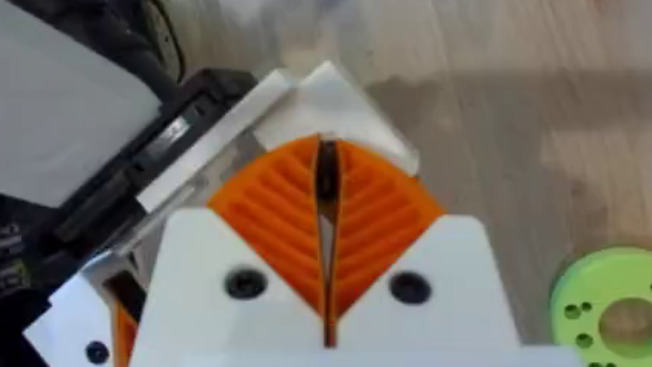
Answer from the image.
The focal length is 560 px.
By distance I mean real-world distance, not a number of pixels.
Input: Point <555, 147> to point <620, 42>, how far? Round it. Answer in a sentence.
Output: A straight line from point <555, 147> to point <620, 42> would be 7 cm long.
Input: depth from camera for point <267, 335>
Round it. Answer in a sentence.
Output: In camera coordinates, point <267, 335> has a depth of 11 cm.
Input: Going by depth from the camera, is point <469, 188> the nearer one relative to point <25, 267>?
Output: yes
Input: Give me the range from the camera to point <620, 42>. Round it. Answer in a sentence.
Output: The z-distance from the camera to point <620, 42> is 34 cm.
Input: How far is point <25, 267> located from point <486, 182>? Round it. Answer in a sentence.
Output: The straight-line distance between point <25, 267> and point <486, 182> is 143 cm.
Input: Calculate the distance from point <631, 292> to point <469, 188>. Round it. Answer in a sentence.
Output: The distance separating point <631, 292> and point <469, 188> is roughly 11 cm.
